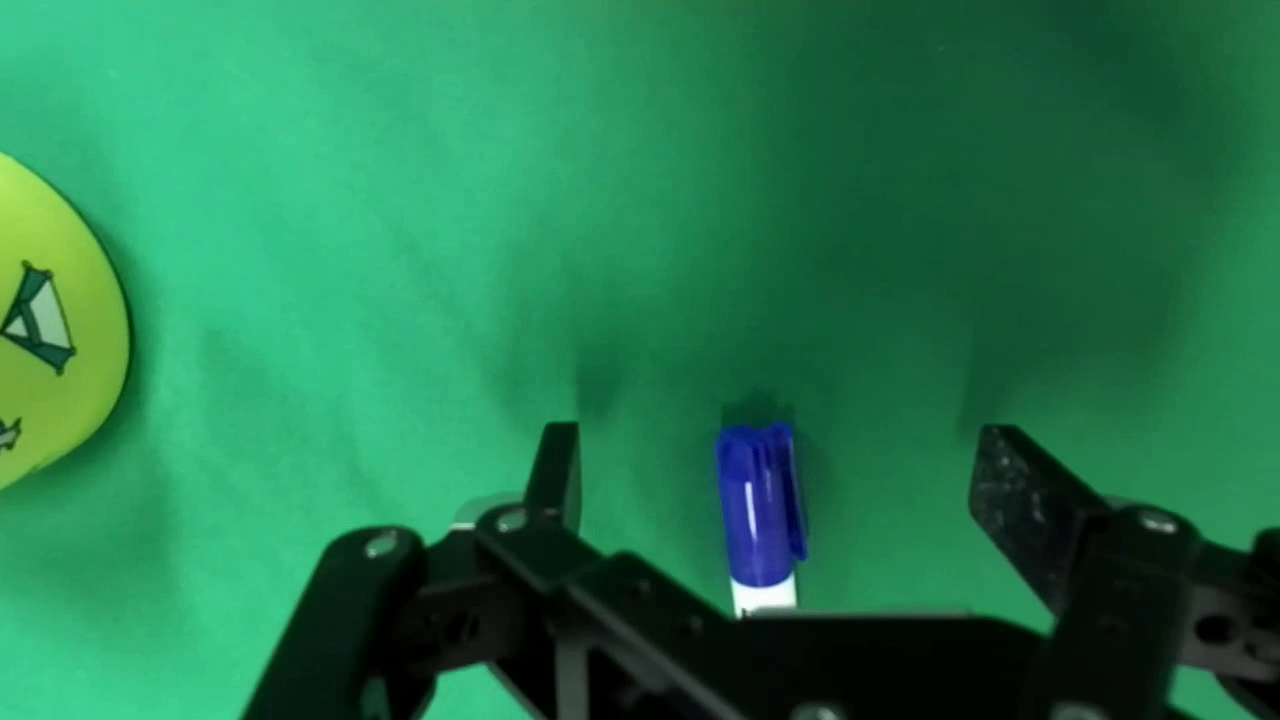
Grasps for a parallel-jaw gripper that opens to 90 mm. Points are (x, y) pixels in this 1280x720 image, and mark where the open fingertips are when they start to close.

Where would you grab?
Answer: [[676, 515], [846, 491]]

